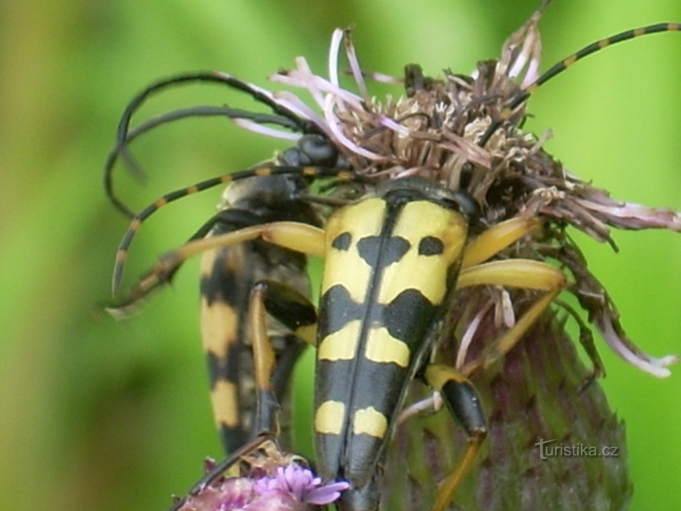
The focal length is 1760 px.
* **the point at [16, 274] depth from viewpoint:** 82 mm
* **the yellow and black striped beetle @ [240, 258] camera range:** 63 mm
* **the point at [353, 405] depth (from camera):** 53 mm
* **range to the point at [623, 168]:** 71 mm
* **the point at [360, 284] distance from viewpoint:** 55 mm
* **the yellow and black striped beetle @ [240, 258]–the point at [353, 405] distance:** 12 mm
